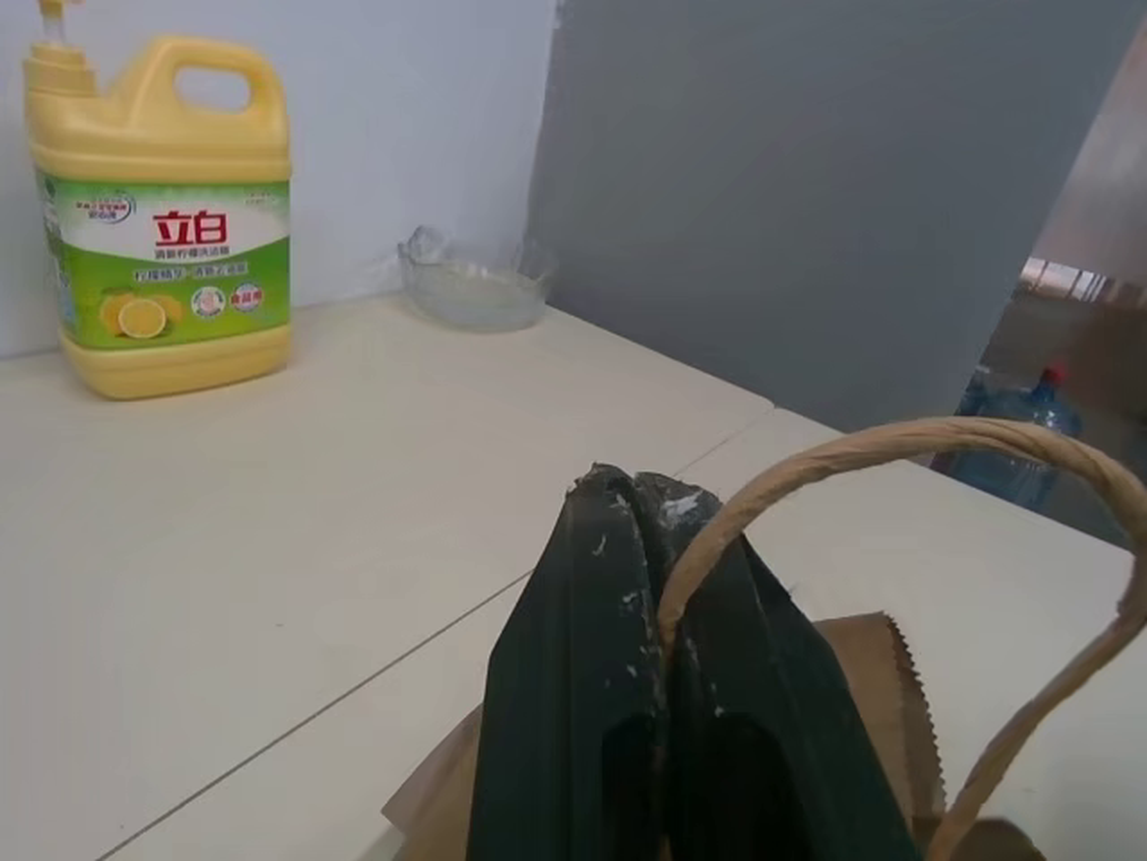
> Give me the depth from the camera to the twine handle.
6.7 cm
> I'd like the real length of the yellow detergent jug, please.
21.7 cm
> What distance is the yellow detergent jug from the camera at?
42.3 cm
